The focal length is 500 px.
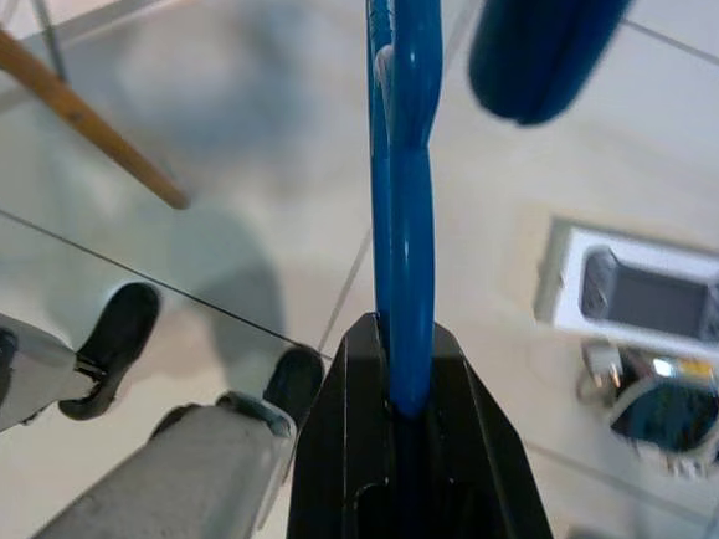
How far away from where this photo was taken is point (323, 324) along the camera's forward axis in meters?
0.648

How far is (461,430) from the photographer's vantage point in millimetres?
67

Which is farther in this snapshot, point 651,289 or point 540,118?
point 651,289

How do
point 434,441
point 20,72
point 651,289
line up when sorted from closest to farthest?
point 434,441 < point 20,72 < point 651,289

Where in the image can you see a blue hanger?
(397, 194)

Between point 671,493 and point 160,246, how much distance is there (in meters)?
0.712

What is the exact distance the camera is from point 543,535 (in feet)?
0.196

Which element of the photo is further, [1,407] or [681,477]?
[681,477]

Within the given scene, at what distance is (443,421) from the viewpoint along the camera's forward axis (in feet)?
0.224

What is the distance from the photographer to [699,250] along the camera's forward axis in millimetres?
640

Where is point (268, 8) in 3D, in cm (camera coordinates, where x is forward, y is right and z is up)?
(63.2, -11.4, 33.0)

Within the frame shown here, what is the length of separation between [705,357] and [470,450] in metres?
0.663

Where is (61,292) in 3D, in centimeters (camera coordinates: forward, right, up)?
(64.1, -38.0, -2.9)

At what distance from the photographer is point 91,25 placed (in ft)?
2.011

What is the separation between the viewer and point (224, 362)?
64.8 cm

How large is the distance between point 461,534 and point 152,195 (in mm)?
652

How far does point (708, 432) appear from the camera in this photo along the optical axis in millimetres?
594

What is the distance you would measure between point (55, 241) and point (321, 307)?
1.147ft
